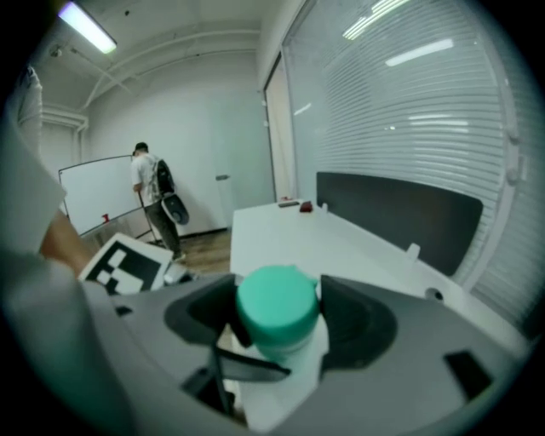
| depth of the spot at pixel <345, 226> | 2 ft |
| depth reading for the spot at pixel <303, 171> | 3 ft |
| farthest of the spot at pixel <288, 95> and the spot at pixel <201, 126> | the spot at pixel <201, 126> |
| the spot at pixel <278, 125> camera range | 6 ft |
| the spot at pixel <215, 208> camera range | 7 ft |
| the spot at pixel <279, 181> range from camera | 8 ft |
